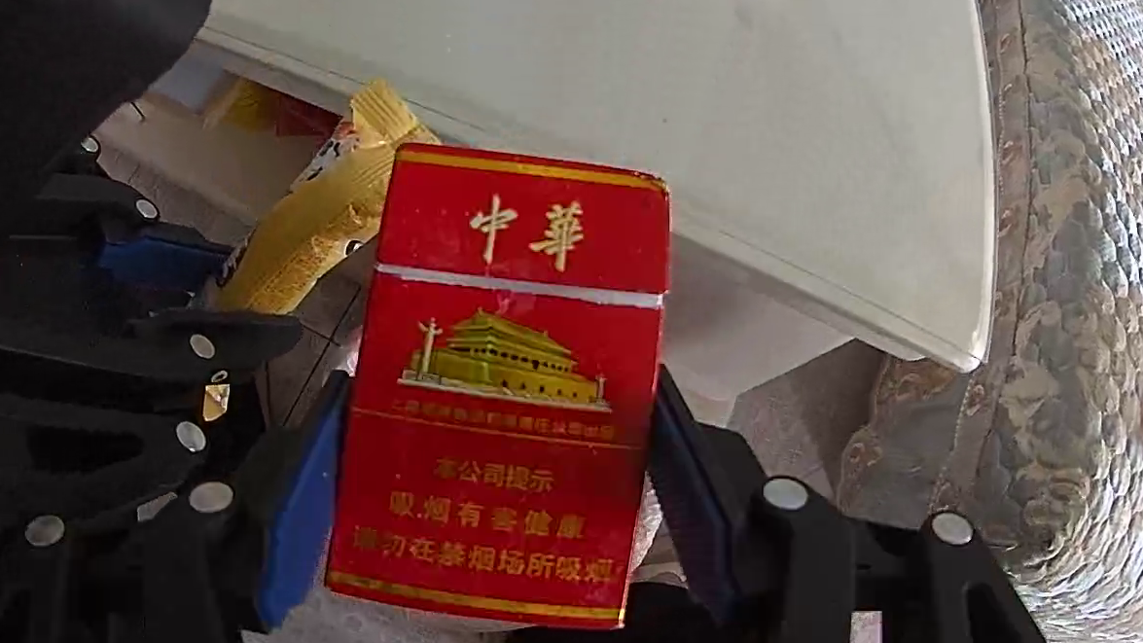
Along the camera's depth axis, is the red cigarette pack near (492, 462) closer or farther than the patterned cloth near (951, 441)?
closer

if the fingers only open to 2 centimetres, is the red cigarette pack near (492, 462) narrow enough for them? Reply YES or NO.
NO

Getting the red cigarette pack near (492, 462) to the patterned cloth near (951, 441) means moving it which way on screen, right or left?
right

